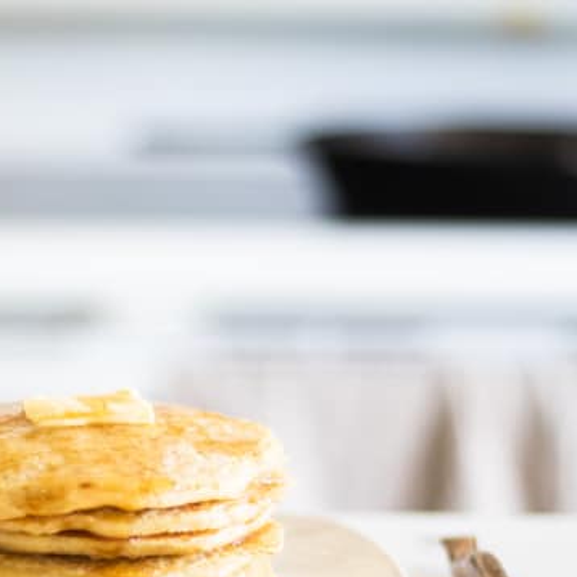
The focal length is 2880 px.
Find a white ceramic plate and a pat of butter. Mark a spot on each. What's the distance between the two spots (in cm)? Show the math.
White ceramic plate: pixel (307, 564), depth ≈ 97.7 cm
Pat of butter: pixel (89, 410), depth ≈ 91.7 cm
Difference in the image plane ≈ 9.1 cm
Depth difference = 97.7 − 91.7 = 6.0 cm
Total distance = √(difference in the image plane² + depth difference²) = √(9.1² + 6.0²) = 10.9 cm
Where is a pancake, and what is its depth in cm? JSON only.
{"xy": [65, 568], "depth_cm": 87.5}
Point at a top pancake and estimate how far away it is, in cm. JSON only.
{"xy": [76, 464], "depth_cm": 87.6}
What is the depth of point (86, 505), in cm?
86.2
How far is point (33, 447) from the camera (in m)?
0.889
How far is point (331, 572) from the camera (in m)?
0.962
